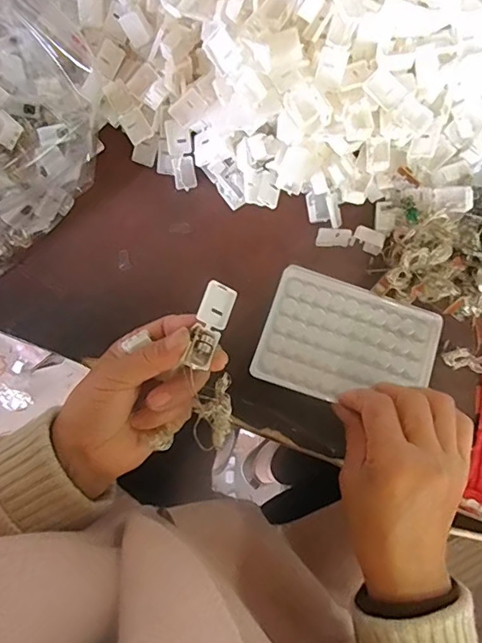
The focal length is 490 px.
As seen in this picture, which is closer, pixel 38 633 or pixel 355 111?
pixel 38 633

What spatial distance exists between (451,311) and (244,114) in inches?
8.44

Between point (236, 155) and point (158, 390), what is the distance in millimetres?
211

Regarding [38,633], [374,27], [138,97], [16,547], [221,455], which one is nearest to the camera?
[38,633]

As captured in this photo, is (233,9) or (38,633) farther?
(233,9)

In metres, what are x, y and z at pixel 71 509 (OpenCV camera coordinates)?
(-0.110, 0.121, 0.317)

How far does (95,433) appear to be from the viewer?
30.9 centimetres

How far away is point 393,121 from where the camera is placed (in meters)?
0.36

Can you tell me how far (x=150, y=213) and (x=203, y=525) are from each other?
27.4 cm

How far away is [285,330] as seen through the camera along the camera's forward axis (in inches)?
14.96

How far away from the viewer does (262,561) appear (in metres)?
0.43

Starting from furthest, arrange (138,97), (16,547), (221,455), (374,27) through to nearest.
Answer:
(221,455) → (138,97) → (374,27) → (16,547)

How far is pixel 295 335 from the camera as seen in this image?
1.243 feet

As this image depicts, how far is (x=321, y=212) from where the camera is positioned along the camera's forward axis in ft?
1.35

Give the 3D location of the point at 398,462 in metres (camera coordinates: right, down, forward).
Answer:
(0.093, 0.084, 0.291)

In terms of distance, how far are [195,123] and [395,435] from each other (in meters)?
0.28

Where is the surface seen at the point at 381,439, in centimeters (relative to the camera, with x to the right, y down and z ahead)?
(8.5, 7.1, 29.6)

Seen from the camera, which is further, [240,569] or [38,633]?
[240,569]

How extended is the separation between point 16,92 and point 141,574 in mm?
361

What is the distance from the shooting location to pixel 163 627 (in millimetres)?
227

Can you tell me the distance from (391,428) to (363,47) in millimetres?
281

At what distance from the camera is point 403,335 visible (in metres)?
0.38

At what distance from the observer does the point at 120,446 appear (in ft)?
1.04
